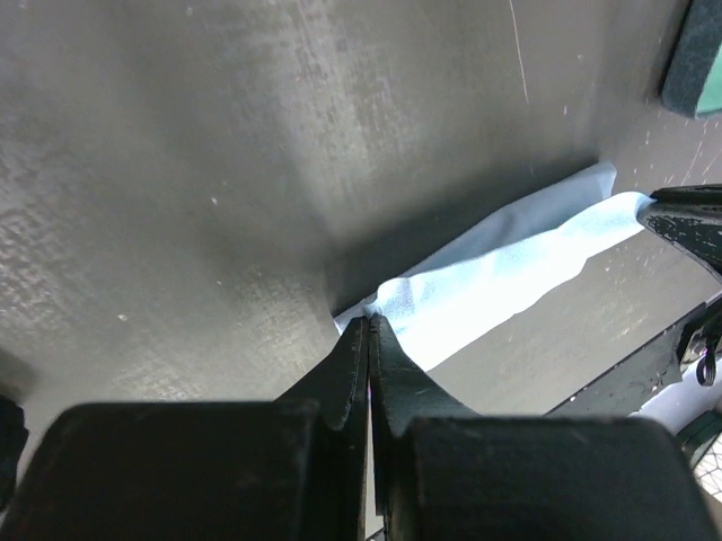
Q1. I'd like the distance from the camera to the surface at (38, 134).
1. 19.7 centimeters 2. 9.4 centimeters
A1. 2

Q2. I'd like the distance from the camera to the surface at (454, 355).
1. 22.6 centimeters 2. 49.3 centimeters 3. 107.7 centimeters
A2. 1

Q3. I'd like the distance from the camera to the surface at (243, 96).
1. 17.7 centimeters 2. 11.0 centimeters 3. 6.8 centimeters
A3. 2

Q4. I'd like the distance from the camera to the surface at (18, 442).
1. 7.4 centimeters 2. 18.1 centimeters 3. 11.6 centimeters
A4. 3

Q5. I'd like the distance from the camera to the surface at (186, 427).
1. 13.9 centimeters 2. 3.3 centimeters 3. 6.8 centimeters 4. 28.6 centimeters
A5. 2

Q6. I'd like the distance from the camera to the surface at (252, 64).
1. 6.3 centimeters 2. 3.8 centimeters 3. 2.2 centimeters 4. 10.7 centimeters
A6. 4

